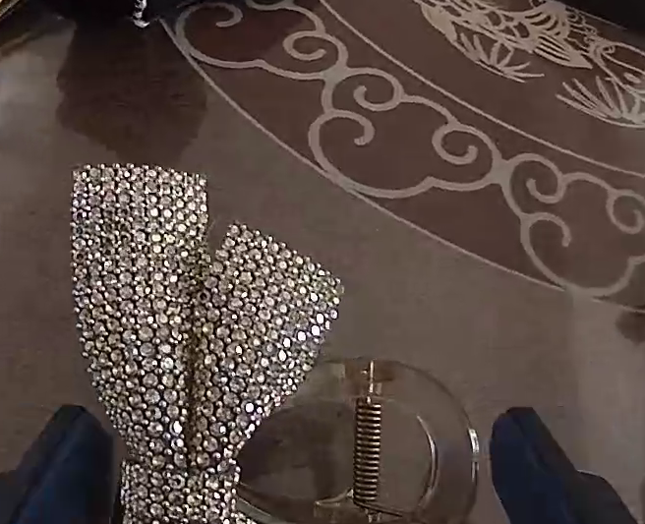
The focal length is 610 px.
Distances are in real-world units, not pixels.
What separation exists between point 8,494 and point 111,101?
11.8 centimetres

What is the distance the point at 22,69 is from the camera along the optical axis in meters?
0.165

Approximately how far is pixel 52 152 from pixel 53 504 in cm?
10.1

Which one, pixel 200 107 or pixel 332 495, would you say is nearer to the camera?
pixel 332 495

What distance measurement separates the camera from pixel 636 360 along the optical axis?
0.148 metres

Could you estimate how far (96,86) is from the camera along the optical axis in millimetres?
165

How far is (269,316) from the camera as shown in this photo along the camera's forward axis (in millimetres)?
100

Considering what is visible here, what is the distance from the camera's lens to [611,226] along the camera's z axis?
168 mm

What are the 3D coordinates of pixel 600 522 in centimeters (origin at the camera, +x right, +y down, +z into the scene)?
(4.1, 3.8, 7.6)

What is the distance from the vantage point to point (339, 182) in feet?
0.524

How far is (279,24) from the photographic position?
187 mm

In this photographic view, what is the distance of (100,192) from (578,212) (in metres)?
0.133

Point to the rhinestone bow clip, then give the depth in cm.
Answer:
(189, 459), 9.3 cm

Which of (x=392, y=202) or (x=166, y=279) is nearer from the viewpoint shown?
(x=166, y=279)

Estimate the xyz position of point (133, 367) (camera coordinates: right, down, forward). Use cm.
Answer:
(-3.1, 1.7, 9.4)

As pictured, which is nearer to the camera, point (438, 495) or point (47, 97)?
point (438, 495)

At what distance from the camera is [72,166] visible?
0.495ft

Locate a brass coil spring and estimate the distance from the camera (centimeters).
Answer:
[368,449], 12.8 centimeters

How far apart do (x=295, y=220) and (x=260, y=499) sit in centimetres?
6.9
